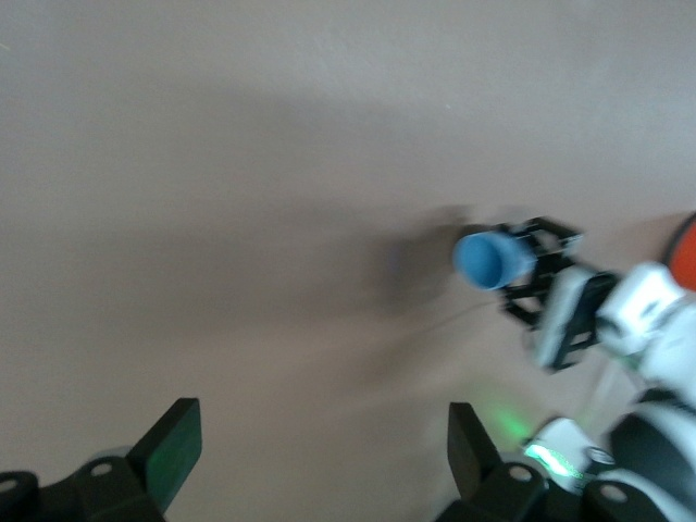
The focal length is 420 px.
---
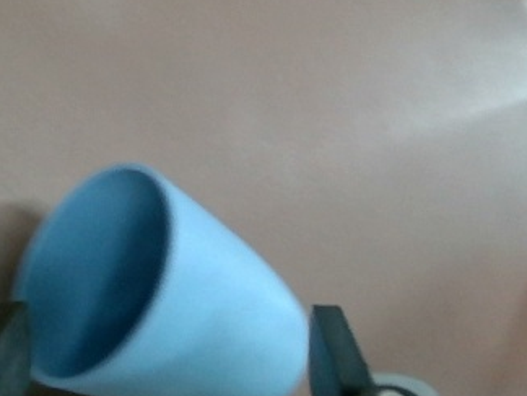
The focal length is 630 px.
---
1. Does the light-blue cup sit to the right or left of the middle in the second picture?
Left
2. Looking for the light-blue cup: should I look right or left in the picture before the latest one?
Right
